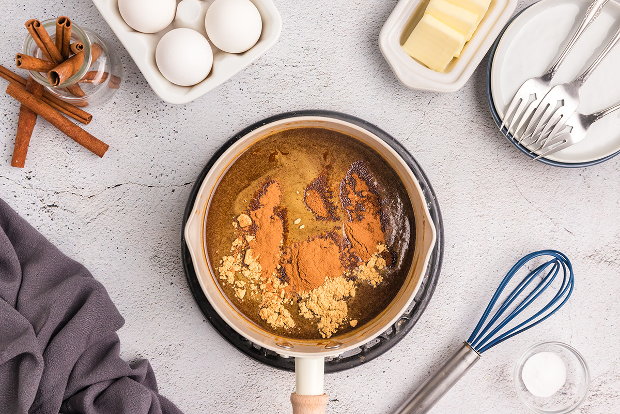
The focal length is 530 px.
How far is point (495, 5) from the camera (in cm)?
41.2
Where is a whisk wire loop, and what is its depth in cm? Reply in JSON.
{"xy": [549, 272], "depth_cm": 44.1}
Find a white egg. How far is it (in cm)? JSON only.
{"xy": [184, 56], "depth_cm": 37.4}
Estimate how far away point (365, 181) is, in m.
0.418
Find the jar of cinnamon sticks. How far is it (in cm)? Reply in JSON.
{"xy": [70, 62], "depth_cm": 36.7}
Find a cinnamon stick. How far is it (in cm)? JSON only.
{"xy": [57, 119], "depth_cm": 41.0}
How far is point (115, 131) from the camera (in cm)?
42.4
